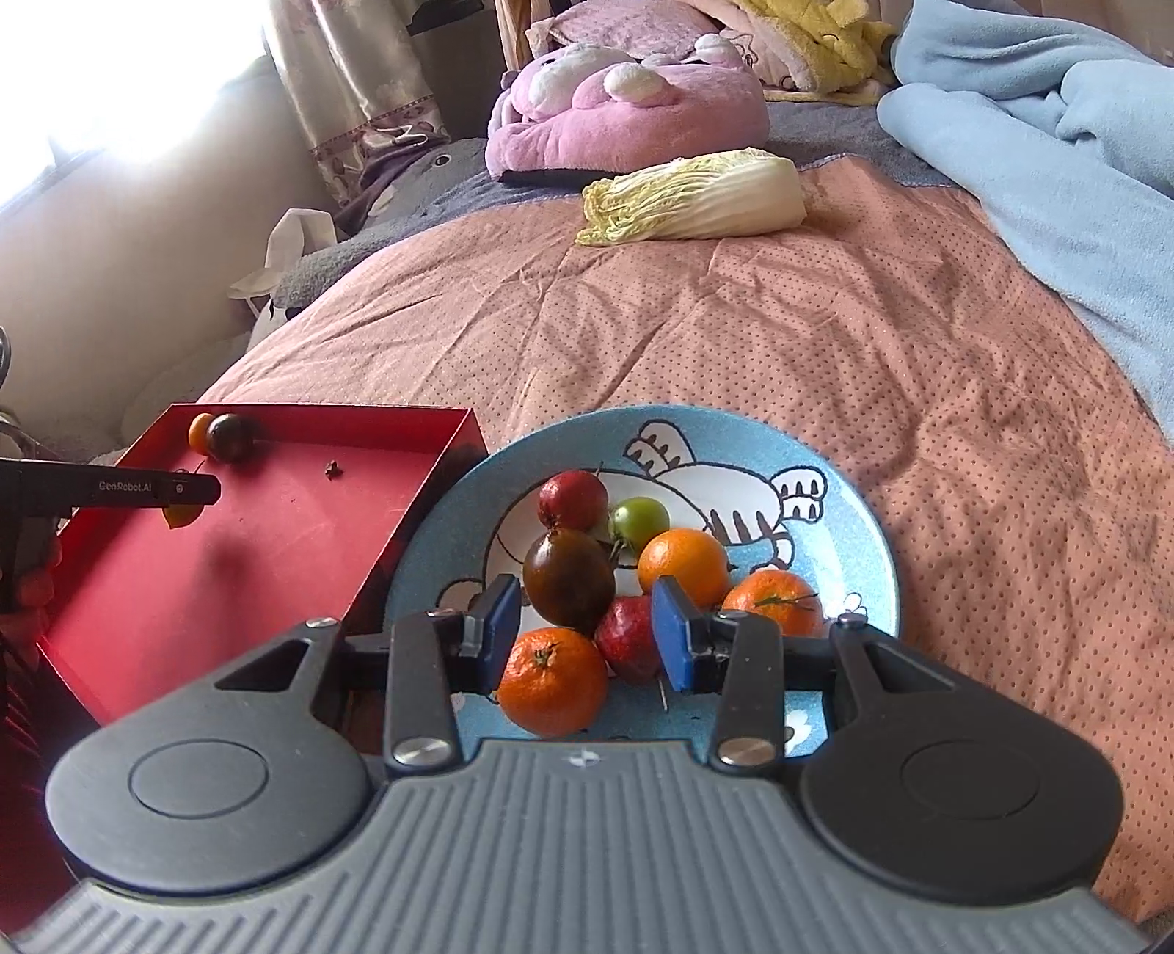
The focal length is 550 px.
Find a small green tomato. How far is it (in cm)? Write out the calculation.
Pixel: (639, 517)
Edges: (615, 540), (659, 502)
Apparent span = sqrt((659 - 615)^2 + (540 - 502)^2) = 58 px
True span ≈ 2.5 cm
Depth = focal length * true span / apparent span = 550 * 2.5 / 58 = 23.7 cm
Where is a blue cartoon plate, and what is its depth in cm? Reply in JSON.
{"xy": [844, 529], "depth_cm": 20.7}
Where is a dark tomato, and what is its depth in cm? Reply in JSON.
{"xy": [569, 580], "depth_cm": 20.2}
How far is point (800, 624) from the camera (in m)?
0.175
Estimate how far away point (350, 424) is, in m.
0.322
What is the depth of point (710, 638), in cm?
10.0
